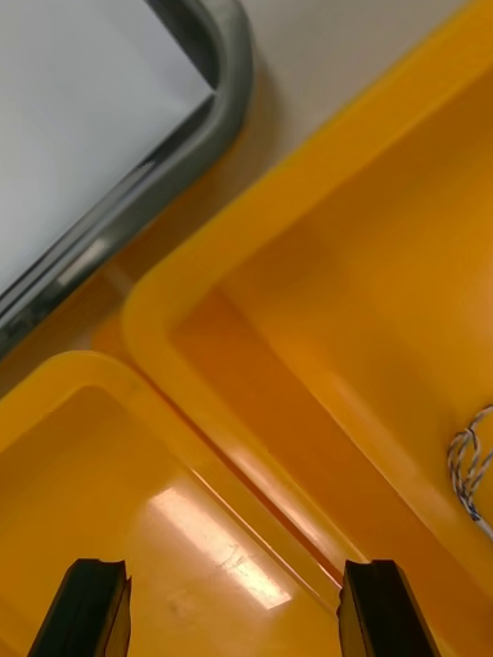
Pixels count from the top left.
The spot at pixel (489, 139) vs the spot at pixel (389, 388), which is nearer the lens?
=> the spot at pixel (489, 139)
What distance separates the spot at pixel (304, 524) from the camera? I need it in centimetres. Roughly is fine. Don't use digits.
=> twenty centimetres
Which lies at the greater depth: the spot at pixel (310, 427) or the spot at pixel (191, 146)?
=> the spot at pixel (310, 427)
What is the distance between the camera and the spot at pixel (51, 489)? I need it in centimetres. Roughly is fine. Don't use digits.
=> thirty centimetres
Compute the depth of the spot at pixel (301, 213) in camera coordinates. I need it in centimetres. Roughly is fine. Don't use digits.
=> sixteen centimetres
How far does the spot at pixel (310, 427) sit from the spot at pixel (301, 213)? I need it in centimetres. Roughly is fine. Don't use digits.
=> eleven centimetres
Estimate the real-world distance between the spot at pixel (191, 146) and the spot at pixel (304, 524). I need it in centimetres. Roughly is fine. Don't use digits.
=> fifteen centimetres
I'm wondering how far the spot at pixel (389, 388) is from the spot at pixel (51, 489). I need it in centimetres. Roughly is fine. Don't use digits.
=> twenty centimetres
